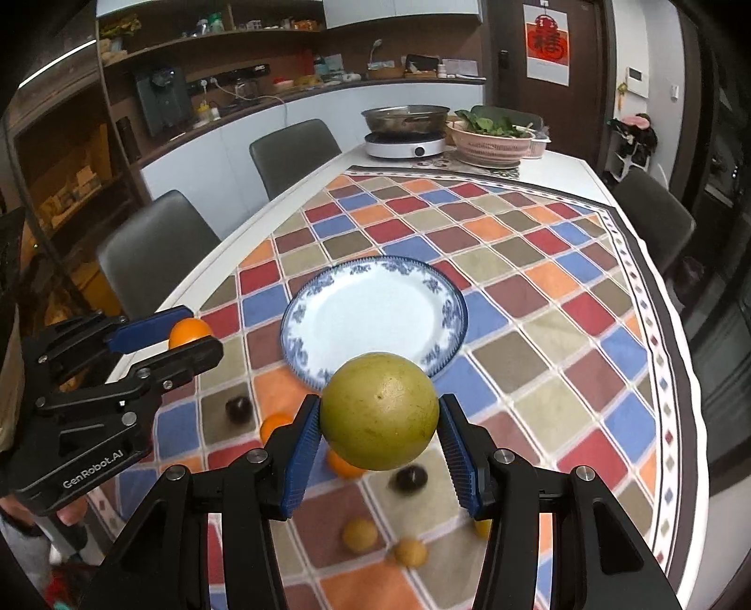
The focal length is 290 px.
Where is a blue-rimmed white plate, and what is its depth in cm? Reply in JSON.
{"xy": [374, 303], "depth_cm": 35.6}
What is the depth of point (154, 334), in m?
0.136
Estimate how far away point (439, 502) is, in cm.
20.2
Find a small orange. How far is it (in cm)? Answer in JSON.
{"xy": [191, 329], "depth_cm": 13.3}
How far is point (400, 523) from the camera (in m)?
0.194
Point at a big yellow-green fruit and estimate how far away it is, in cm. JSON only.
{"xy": [379, 405], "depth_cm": 9.0}
